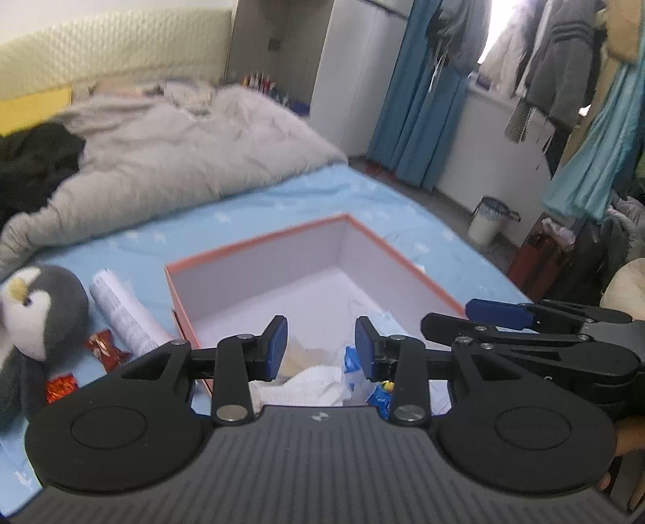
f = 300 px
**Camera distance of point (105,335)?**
32.9 cm

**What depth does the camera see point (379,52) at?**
177.2 cm

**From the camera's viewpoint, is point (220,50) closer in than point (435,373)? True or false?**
false

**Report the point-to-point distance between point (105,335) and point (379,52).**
222.0 cm

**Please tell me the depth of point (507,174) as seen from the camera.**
181.2 cm

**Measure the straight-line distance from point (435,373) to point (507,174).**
222.4 cm

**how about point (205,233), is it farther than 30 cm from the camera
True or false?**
true

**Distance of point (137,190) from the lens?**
50.4 cm

